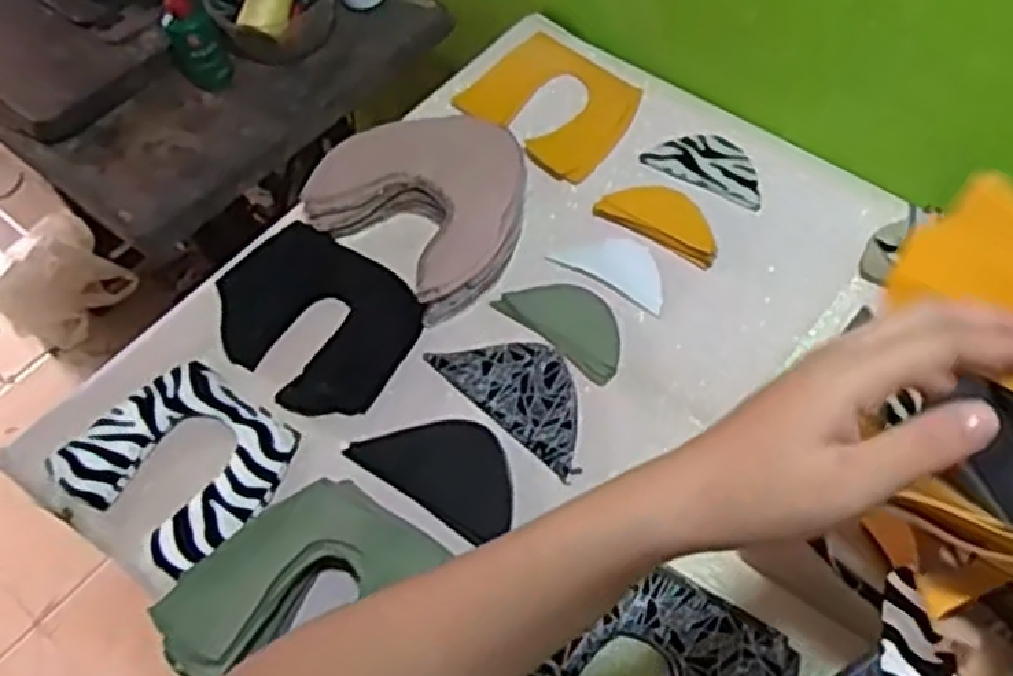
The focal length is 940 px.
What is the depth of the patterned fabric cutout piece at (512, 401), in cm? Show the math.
Opposite edges: (429, 353), (571, 477)
Real size ≈ 14.3 cm
Size in the image = √((571 - 429)² + (477 - 353)²) = 189 px
Distance from the camera = focal length × real size / size in the image = 940 × 14.3 / 189 = 71.1 cm
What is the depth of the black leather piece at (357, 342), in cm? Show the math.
Opposite edges: (231, 267), (379, 395)
Real size ≈ 15.7 cm
Size in the image = √((379 - 231)² + (395 - 267)²) = 196 px
Distance from the camera = focal length × real size / size in the image = 940 × 15.7 / 196 = 75.3 cm
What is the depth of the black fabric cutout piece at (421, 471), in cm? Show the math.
Opposite edges: (369, 438), (505, 533)
Real size ≈ 12.1 cm
Size in the image = √((505 - 369)² + (533 - 438)²) = 166 px
Distance from the camera = focal length × real size / size in the image = 940 × 12.1 / 166 = 68.5 cm
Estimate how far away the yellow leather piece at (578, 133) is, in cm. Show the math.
Opposite edges: (494, 64), (614, 147)
Real size ≈ 13.6 cm
Size in the image = √((614 - 494)² + (147 - 64)²) = 146 px
Distance from the camera = focal length × real size / size in the image = 940 × 13.6 / 146 = 87.6 cm
